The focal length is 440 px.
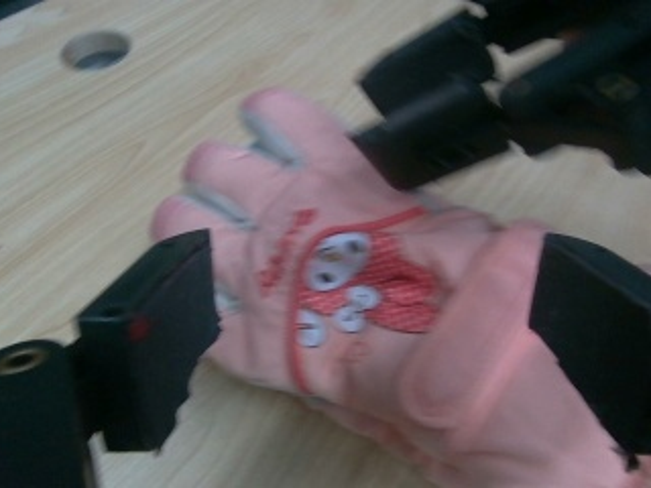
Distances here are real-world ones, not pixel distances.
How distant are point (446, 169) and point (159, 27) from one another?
1.046 feet

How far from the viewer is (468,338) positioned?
0.13 metres

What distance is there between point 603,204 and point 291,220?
21.5 centimetres

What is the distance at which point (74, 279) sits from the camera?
0.755ft

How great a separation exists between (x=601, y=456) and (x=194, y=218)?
15.7 cm

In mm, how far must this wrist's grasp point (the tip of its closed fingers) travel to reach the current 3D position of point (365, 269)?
32

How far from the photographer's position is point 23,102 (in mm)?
301

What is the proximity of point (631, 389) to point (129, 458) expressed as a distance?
0.19m

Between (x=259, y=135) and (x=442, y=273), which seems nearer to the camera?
(x=442, y=273)

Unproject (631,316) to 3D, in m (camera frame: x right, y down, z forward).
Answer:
(0.049, 0.011, 0.069)

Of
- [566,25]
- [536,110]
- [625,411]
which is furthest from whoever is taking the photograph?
[566,25]

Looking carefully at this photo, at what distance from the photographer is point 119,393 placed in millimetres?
68

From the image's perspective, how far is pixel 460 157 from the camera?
0.394ft

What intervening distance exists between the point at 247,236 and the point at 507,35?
0.350 feet

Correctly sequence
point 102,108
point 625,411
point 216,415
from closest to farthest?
point 625,411, point 216,415, point 102,108

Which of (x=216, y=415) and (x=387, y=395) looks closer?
(x=387, y=395)

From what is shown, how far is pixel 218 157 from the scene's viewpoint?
180 millimetres

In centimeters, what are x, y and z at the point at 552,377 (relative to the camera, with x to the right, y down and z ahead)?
(6.6, 3.9, 12.6)

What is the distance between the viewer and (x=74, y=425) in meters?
0.05

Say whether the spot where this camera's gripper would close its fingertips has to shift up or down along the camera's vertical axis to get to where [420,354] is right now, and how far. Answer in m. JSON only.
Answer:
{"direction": "down", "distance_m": 0.027}

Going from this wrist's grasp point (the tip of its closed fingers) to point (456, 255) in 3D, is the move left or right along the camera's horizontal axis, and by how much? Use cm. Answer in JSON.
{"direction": "right", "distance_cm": 3.1}

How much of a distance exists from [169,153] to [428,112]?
207 millimetres

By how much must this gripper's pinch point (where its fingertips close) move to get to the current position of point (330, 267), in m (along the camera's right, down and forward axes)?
(-0.010, 0.000, 0.033)

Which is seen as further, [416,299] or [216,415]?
[216,415]

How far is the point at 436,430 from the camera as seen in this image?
13.1 centimetres

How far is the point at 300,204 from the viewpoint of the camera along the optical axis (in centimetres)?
15.2

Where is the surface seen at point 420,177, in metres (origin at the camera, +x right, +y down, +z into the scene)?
(0.028, -0.019, 0.128)
